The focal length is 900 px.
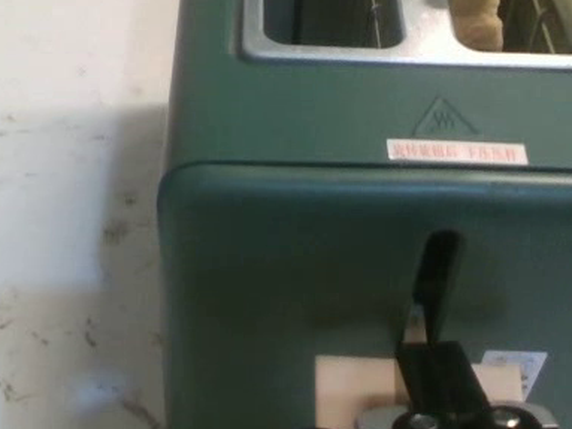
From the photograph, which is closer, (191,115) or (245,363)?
(191,115)

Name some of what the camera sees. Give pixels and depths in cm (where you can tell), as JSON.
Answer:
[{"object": "toaster", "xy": [281, 259], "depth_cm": 20.7}, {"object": "tan lever", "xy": [350, 381]}]

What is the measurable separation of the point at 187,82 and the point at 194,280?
0.047 metres

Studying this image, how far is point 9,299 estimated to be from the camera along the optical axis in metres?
0.365

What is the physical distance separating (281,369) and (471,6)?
10.8cm

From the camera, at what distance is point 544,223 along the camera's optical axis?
20.1 cm

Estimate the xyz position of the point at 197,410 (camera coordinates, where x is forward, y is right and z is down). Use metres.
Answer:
(0.256, -0.025, 0.056)

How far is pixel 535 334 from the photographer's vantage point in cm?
23.0

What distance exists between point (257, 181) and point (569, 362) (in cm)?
10.3

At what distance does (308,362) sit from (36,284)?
0.172 metres

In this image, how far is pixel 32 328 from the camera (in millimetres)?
356

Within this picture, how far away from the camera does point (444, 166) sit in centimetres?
19.7

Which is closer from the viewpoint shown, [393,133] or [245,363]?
[393,133]

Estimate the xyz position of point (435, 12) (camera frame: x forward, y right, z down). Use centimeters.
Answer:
(23.5, 3.8, -5.2)

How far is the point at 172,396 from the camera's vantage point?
25.6 centimetres

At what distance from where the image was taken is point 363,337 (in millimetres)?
229

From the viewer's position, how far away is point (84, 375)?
0.342m

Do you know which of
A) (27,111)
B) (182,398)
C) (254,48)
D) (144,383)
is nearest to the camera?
(254,48)
